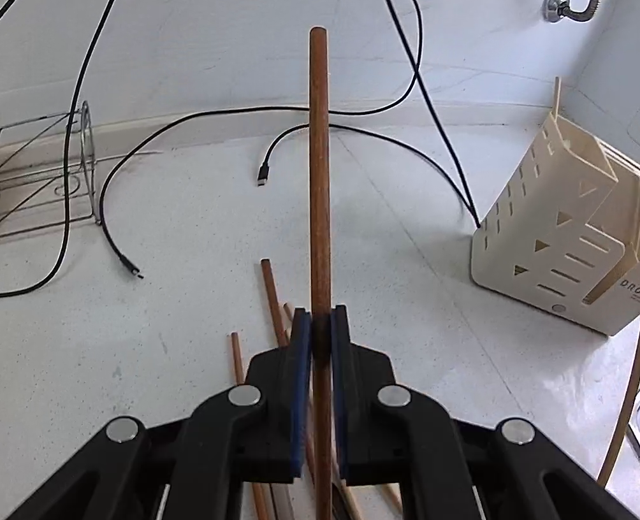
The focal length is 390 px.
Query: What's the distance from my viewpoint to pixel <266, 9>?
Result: 13.0 inches
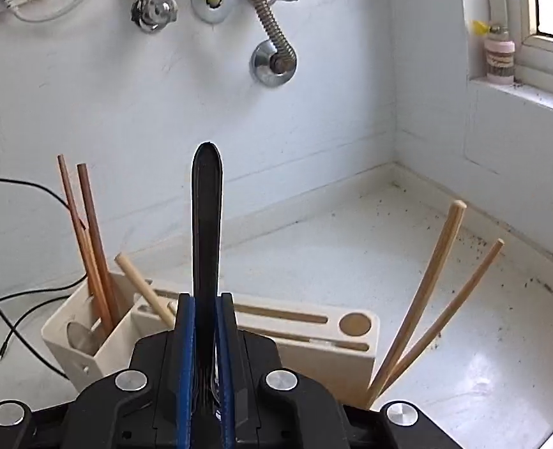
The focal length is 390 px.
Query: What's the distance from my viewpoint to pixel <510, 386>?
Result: 12.8 inches
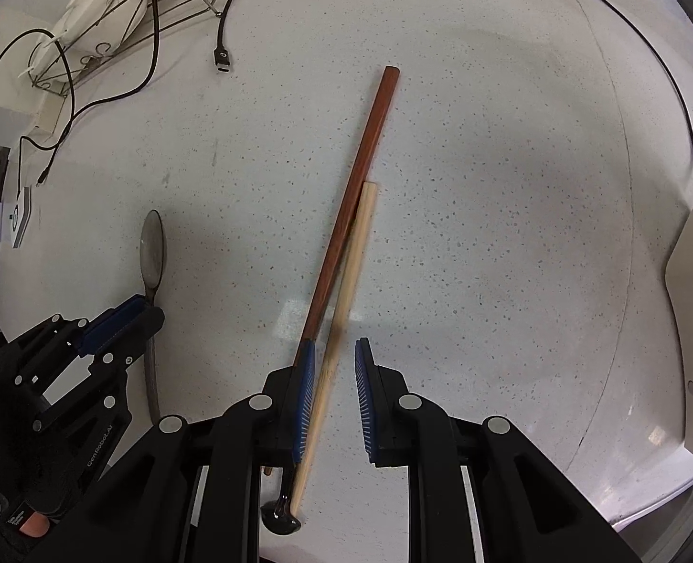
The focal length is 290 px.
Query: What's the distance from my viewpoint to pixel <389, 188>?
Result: 5.2 inches
